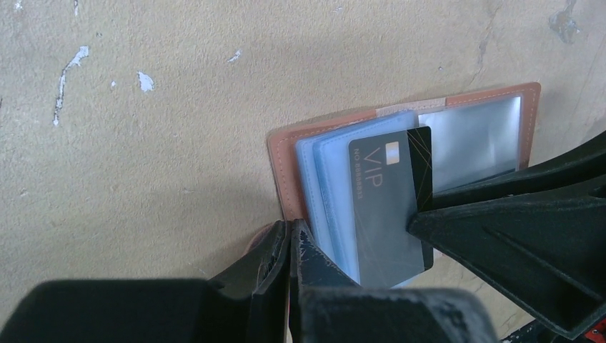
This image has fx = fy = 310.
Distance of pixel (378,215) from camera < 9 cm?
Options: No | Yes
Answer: No
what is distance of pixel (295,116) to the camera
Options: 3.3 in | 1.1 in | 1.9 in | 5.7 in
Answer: 5.7 in
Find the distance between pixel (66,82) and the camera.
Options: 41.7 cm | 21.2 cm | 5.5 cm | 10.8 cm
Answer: 10.8 cm
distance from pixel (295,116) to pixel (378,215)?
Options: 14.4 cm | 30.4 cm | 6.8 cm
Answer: 6.8 cm
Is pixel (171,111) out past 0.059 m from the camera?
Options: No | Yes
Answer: Yes
